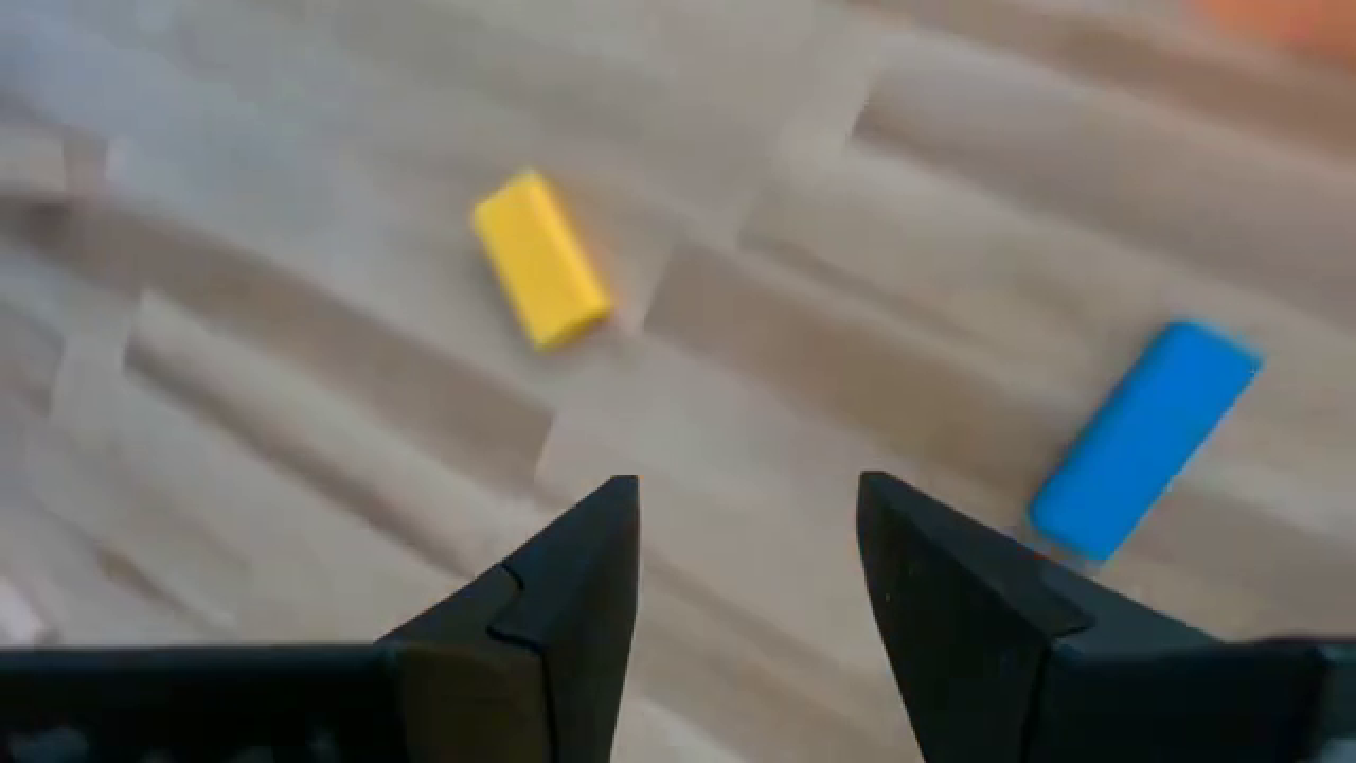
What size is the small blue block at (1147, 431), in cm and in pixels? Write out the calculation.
Physical size: about 7.8 cm
Edge pixels: (1059, 544), (1222, 335)
Size in the image = sqrt((1222 - 1059)^2 + (544 - 335)^2) = 265 px
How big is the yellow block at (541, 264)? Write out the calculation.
Physical size: about 6.4 cm
Edge pixels: (501, 188), (577, 332)
Size in the image = sqrt((577 - 501)^2 + (332 - 188)^2) = 163 px
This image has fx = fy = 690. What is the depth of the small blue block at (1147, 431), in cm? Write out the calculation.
Distance from the camera = focal length * physical size / size in the image = 690 * 7.8 / 265 = 20.3 cm
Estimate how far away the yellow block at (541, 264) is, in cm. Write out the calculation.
Distance from the camera = focal length * physical size / size in the image = 690 * 6.4 / 163 = 27.1 cm
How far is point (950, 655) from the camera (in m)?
0.076
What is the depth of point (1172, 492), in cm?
21.8
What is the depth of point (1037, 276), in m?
0.227
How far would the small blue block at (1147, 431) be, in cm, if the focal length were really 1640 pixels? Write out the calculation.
Distance from the camera = focal length * physical size / size in the image = 1640 * 7.8 / 265 = 48.3 cm
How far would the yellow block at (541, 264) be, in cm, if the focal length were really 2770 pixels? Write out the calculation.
Distance from the camera = focal length * physical size / size in the image = 2770 * 6.4 / 163 = 108.8 cm
